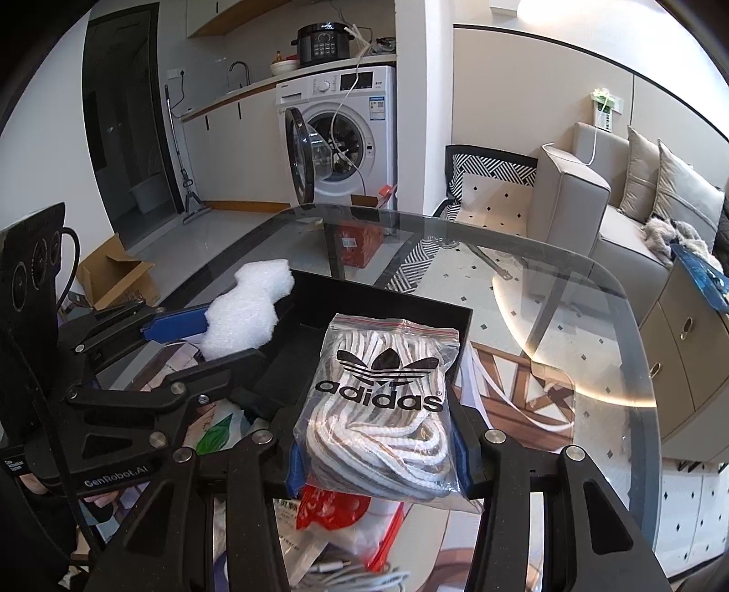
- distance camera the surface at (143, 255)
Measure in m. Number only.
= 1.463
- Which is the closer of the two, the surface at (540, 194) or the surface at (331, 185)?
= surface at (540, 194)
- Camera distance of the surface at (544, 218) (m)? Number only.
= 0.882
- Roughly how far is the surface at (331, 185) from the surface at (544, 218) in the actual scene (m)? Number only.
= 0.957
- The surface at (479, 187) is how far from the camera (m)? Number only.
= 1.461
